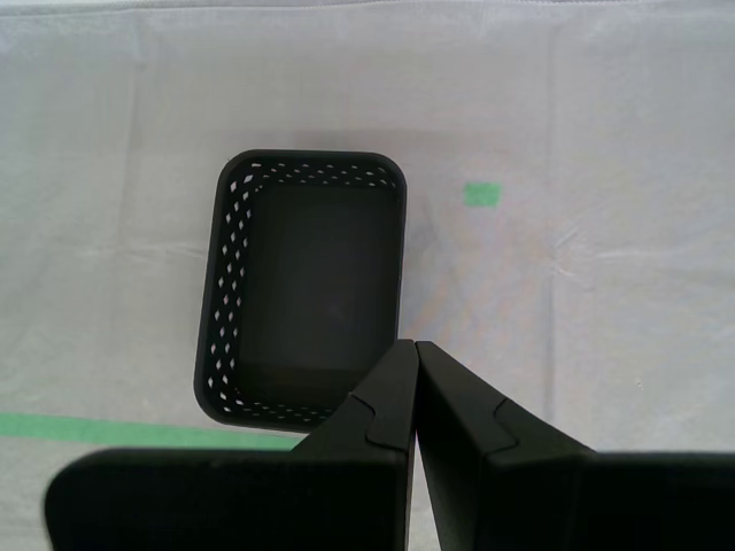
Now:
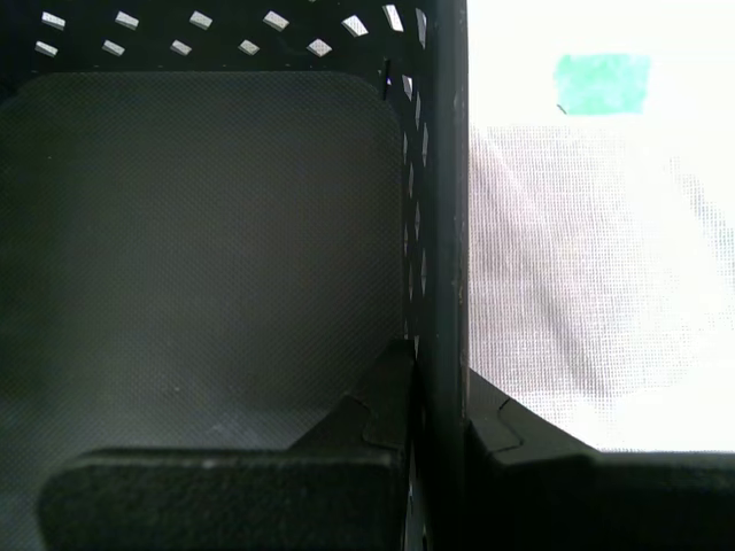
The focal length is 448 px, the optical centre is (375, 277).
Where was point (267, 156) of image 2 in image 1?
[353, 219]
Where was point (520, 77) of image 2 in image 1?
[450, 191]
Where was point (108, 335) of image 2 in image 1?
[293, 281]
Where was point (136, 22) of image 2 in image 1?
[314, 176]
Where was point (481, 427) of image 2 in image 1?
on the gripper
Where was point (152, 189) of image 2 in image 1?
[311, 229]
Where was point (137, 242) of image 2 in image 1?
[305, 248]
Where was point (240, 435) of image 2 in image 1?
[338, 319]
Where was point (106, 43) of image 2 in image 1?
[301, 180]
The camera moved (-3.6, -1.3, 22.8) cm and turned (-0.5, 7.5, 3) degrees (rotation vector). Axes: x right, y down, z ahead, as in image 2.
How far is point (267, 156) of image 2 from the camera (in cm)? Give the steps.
In image 1: (353, 219)
Lens distortion: small
Without the rotation = (353, 219) rotated by (0.5, -7.5, -3) degrees = (290, 217)
Parallax in y = 217 - 156 = 61 px
Pixels from centre = 217 - 277 = -60 px
Depth = (focal length * move down - pixels from centre * move ahead) / parallax = (448 * (-1.3) - (-60) * 22.8) / 61 = (-582.4 - (-1368)) / 61 = 785.6 / 61 = 12.9 cm
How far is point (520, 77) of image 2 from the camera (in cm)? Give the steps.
In image 1: (450, 191)
Lens distortion: small
Without the rotation = (450, 191) rotated by (0.5, -7.5, -3) degrees = (386, 186)
Parallax in x = 386 - 520 = -134 px
Pixels from centre = 386 - 375 = 11 px
Depth = (focal length * move right - pixels from centre * move ahead) / parallax = (448 * (-3.6) - 11 * 22.8) / (-134) = (-1612.8 - 250.8) / (-134) = -1863.6 / (-134) = 13.9 cm
